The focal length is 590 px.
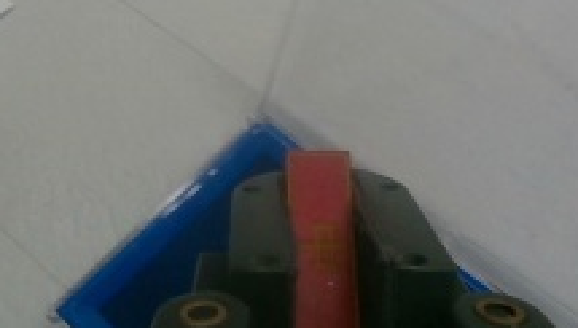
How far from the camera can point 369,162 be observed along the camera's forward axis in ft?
0.64

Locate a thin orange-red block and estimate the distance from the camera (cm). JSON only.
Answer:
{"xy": [321, 256], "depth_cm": 9.3}

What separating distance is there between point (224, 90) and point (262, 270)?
5.49 inches

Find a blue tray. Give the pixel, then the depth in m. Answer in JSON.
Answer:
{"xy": [138, 275], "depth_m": 0.158}

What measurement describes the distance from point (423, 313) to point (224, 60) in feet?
0.51

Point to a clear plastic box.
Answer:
[501,68]

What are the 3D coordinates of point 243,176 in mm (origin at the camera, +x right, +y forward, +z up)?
(-14, 175, -4)

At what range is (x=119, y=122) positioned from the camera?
0.20 meters

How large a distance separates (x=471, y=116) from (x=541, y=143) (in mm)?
24

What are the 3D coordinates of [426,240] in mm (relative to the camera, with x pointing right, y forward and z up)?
(19, 83, -11)

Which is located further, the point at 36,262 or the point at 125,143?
the point at 125,143

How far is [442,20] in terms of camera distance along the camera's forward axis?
0.743 ft

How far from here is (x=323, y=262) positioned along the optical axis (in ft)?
0.30

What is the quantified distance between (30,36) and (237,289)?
181mm

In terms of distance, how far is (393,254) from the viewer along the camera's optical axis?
3.10 inches

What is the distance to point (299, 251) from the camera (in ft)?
0.31

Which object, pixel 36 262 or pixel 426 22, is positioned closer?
pixel 36 262

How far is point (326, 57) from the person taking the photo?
0.22 metres

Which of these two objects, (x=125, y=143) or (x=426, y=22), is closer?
(x=125, y=143)

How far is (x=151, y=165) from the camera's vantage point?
0.635 ft
